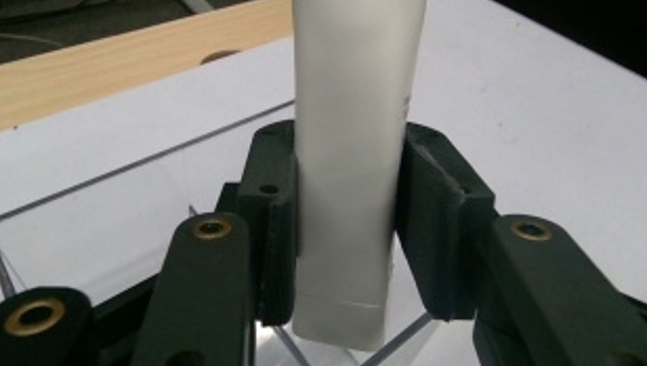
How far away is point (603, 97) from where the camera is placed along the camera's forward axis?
33.9 centimetres

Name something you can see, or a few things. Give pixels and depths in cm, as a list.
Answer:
- white tube (356,148): 9.1 cm

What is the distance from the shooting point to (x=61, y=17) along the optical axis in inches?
56.73

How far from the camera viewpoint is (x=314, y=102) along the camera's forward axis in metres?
0.089

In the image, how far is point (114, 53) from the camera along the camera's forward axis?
32.8cm

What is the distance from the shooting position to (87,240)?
0.203 metres

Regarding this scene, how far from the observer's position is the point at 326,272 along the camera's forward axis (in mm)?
102

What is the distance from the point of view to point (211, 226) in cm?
7.5

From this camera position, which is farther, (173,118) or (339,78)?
(173,118)

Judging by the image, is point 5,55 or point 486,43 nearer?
point 486,43

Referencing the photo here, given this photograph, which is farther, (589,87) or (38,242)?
(589,87)

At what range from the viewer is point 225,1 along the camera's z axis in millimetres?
1687

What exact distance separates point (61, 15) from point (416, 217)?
5.599 feet

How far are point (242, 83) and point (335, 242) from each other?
214mm

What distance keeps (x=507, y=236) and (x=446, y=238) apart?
0.041 feet

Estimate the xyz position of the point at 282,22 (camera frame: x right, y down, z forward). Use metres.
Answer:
(-0.036, -0.141, 0.391)

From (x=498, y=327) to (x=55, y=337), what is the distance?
6.4 centimetres

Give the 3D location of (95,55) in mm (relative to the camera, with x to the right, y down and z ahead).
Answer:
(-166, -93, 323)
